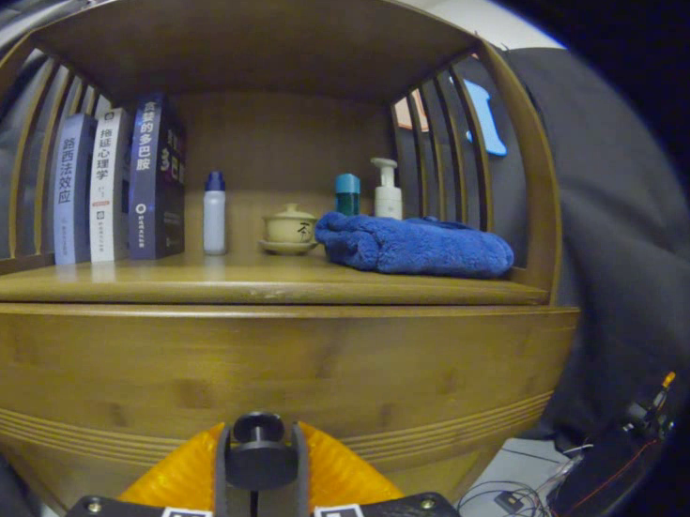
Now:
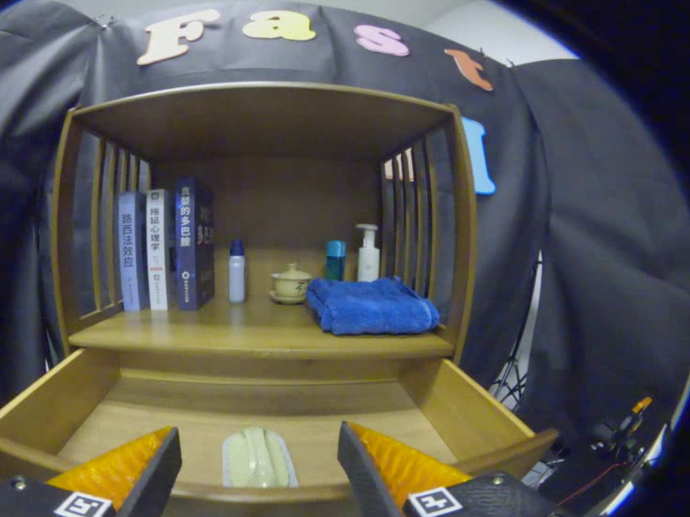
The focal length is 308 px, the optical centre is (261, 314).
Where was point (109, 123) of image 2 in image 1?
[65, 41]
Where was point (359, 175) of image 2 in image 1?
[365, 118]
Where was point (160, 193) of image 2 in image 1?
[116, 113]
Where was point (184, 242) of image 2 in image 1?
[141, 165]
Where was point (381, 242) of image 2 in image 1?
[401, 186]
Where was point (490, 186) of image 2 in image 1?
[501, 148]
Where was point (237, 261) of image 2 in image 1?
[215, 197]
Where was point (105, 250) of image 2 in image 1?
[38, 186]
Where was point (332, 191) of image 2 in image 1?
[334, 129]
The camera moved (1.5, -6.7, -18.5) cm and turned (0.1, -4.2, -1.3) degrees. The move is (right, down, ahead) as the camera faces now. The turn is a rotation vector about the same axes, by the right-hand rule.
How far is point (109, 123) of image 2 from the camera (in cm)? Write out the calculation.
In image 1: (65, 41)
Lens distortion: too large to triangulate
Depth by eye ≈ 35.2 cm
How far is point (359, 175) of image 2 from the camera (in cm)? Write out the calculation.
In image 1: (365, 118)
Lens distortion: too large to triangulate
Depth by eye ≈ 61.7 cm
